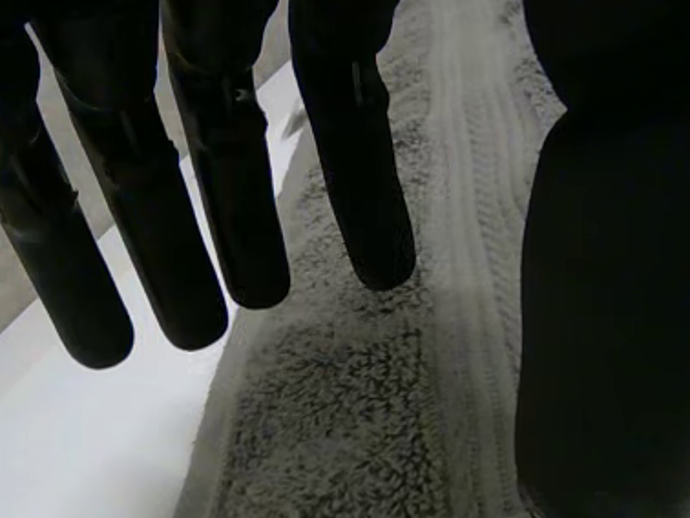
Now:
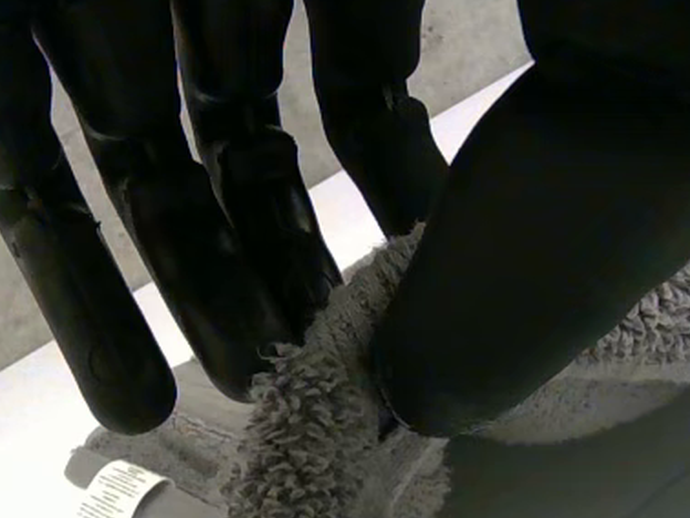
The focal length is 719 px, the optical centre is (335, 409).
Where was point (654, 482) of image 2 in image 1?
out of view
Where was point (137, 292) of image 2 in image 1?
hidden
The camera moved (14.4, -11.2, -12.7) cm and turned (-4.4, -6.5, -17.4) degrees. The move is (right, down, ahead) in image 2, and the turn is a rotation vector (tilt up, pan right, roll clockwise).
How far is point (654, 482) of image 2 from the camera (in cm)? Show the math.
Match in image 1: out of view, so can't triangulate
Depth ≈ 23.3 cm
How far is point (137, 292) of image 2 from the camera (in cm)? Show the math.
Match in image 1: hidden, so can't triangulate
Depth ≈ 66.3 cm
